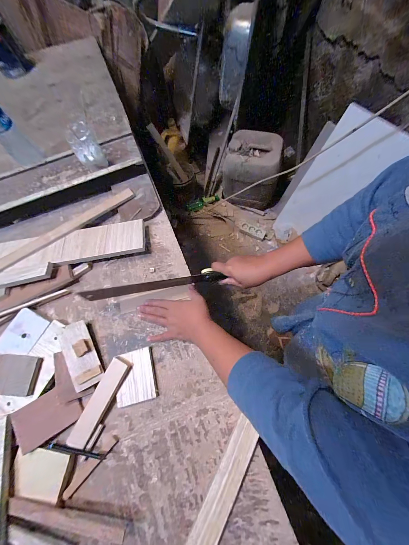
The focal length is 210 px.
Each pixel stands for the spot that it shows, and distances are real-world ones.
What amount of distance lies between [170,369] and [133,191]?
45.0cm

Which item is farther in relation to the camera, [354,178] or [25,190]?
[354,178]

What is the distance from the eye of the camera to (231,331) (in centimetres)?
114.7

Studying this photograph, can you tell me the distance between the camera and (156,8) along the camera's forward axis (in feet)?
2.64

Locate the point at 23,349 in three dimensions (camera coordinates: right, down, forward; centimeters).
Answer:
(-37.7, 16.1, 44.1)

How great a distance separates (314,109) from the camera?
3.545 feet

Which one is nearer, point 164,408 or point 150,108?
point 164,408

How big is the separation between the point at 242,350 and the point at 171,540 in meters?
0.33

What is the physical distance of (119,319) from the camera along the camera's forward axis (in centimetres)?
47.4

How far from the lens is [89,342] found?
1.443ft

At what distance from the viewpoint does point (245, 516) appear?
349 millimetres

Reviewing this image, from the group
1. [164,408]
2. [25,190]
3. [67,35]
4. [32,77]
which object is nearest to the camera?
[164,408]

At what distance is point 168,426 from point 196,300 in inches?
9.48

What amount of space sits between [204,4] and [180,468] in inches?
56.98

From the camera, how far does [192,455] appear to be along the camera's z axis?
0.38 m

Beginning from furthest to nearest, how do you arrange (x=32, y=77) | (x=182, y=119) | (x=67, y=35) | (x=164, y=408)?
(x=182, y=119) > (x=67, y=35) > (x=32, y=77) > (x=164, y=408)

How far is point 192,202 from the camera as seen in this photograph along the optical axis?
133.3 centimetres

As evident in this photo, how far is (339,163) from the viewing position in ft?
2.83

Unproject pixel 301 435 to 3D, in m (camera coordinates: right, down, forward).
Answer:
(0.093, 0.156, 0.203)

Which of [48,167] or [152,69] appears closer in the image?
[48,167]

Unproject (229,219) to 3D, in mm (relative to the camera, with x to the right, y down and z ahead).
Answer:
(154, -327, 1324)

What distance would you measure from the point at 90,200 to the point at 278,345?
104.2 cm

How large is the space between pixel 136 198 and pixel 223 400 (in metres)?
0.52
